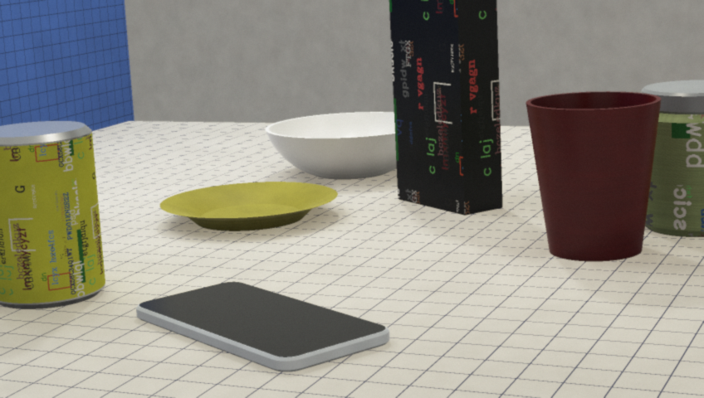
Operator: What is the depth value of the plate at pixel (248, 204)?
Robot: Around 1.141 metres
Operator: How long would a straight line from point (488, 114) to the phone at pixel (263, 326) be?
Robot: Around 0.361 metres
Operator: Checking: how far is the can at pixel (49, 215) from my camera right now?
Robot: Around 0.858 metres
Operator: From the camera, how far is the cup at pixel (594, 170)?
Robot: Around 0.896 metres
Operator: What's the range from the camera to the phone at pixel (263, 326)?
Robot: Around 0.780 metres
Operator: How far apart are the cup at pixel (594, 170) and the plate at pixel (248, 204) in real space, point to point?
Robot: Around 0.346 metres
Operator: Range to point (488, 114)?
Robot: Around 1.075 metres
